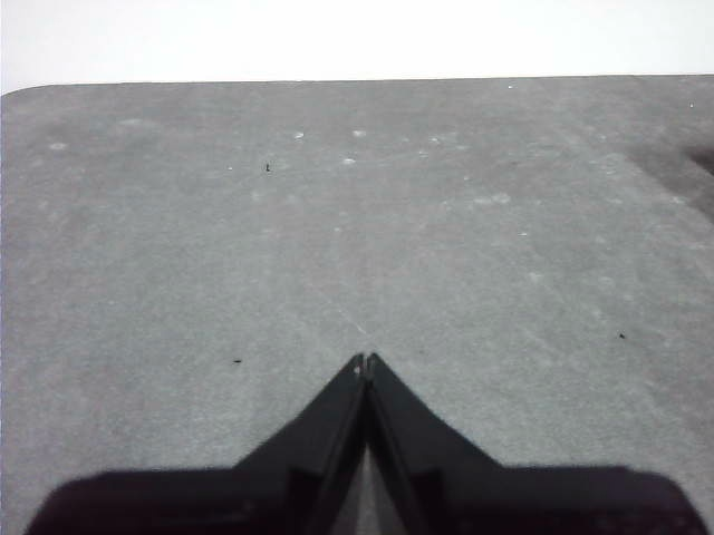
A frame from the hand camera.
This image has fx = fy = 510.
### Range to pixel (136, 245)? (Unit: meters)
around 0.369 meters

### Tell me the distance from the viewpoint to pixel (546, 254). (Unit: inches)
around 14.4 inches

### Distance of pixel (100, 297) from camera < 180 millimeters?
no

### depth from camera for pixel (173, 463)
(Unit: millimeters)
around 228 millimeters

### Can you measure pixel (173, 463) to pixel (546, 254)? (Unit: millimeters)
around 274 millimeters

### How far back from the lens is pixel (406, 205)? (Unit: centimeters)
around 42.4 centimeters

